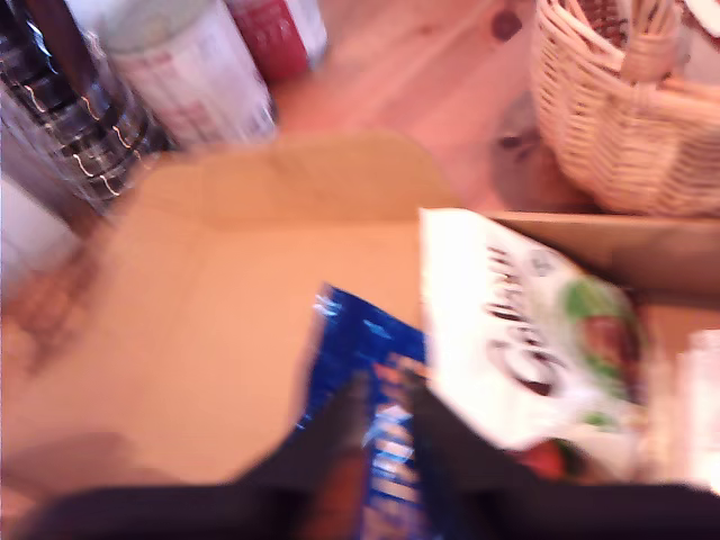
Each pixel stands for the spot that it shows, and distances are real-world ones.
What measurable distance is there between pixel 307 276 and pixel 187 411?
101mm

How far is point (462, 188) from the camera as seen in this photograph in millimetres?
376

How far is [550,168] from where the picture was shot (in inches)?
14.34

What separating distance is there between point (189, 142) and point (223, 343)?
0.741ft

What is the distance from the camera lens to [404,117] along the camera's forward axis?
0.43 metres

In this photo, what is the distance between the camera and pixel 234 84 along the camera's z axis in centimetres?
42.2

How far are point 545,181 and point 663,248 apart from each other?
0.380 feet

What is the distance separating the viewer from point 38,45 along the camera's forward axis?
0.36 metres

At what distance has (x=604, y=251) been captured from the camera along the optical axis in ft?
0.90

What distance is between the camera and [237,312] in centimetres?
30.6

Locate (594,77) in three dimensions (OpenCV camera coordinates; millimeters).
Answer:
(106, -94, 240)

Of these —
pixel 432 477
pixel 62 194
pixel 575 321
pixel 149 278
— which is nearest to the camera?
pixel 432 477

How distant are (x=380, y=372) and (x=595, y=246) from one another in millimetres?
146

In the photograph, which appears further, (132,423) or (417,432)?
(132,423)

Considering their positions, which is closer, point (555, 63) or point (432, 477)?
point (432, 477)

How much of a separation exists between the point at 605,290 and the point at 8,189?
43.7 centimetres

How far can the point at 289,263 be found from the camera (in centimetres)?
31.4

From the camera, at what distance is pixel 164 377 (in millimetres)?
302

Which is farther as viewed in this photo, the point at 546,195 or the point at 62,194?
the point at 62,194

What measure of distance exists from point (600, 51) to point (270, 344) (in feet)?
0.74

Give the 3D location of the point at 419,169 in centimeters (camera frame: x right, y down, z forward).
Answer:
(2.9, -6.0, 28.4)

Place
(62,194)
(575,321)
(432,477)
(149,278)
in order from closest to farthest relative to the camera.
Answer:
(432,477), (575,321), (149,278), (62,194)

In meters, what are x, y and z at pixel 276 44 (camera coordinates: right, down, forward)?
(-0.084, -0.212, 0.467)
